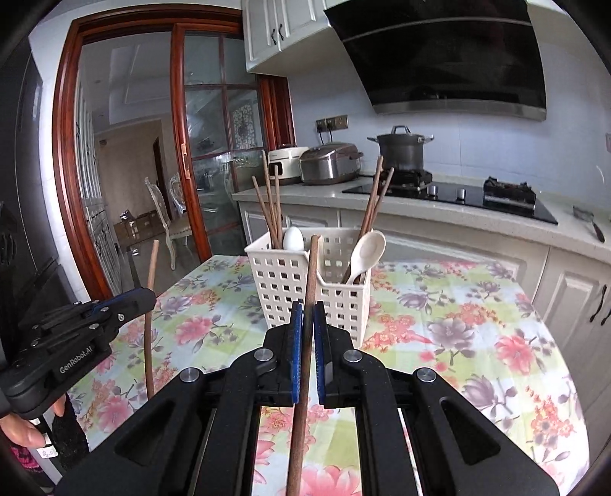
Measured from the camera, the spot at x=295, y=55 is 104.5 cm away.
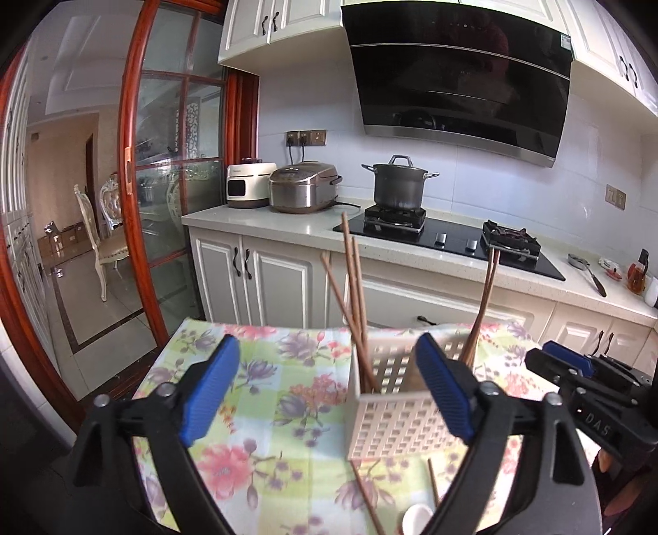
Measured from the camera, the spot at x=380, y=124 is 99.0 cm away.
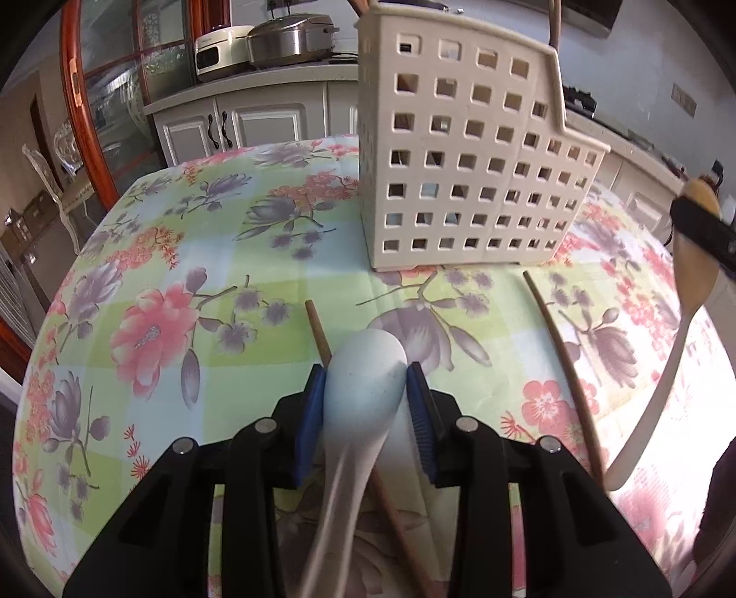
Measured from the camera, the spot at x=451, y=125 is 10.5 cm away.
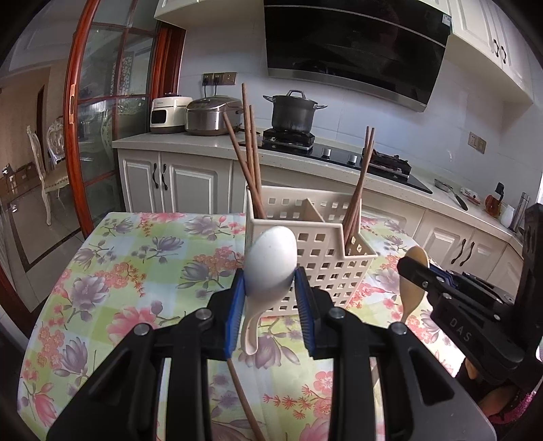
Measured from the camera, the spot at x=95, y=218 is 101.9 cm away.
